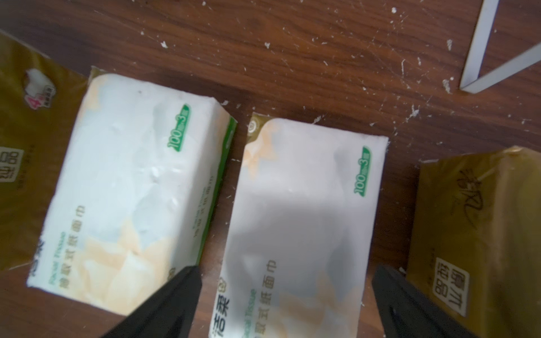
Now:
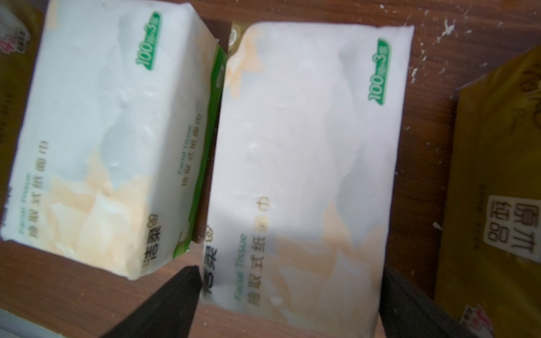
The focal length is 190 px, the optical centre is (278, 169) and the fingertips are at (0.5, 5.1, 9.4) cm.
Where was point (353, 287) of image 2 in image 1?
[336, 333]
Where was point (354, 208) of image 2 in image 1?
[340, 273]
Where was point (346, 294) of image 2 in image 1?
out of view
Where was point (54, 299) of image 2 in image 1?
[54, 332]
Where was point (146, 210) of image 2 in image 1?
[168, 266]
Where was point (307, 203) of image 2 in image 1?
[302, 271]
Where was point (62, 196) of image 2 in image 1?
[96, 254]
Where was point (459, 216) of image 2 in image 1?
[417, 267]
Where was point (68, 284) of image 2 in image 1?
[70, 317]
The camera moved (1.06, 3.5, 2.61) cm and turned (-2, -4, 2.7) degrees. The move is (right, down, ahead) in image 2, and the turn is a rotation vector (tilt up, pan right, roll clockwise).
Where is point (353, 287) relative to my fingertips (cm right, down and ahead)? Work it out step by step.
In image 1: (336, 333)
Lens distortion: small, but non-square pixels can throw off triangulation
Depth by eye ≈ 8.1 cm
Right of the camera ≈ 3.2 cm
Down from the camera ≈ 4.7 cm
Offset = (right, down, depth) − fingertips = (3.2, 4.7, 8.1) − (0.5, 5.1, 9.4) = (2.7, -0.4, -1.3) cm
Would closing now pinch that exact spot? maybe
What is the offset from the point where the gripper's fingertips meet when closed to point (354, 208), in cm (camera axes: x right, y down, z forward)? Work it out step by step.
In image 1: (340, 273)
Lens distortion: small, but non-square pixels can throw off triangulation
Depth by eye ≈ 8.2 cm
Right of the camera ≈ 3.3 cm
Down from the camera ≈ 1.5 cm
Offset = (right, down, depth) − fingertips = (3.3, 1.5, 8.2) − (0.5, 5.1, 9.4) = (2.8, -3.6, -1.2) cm
Would closing now pinch that exact spot? no
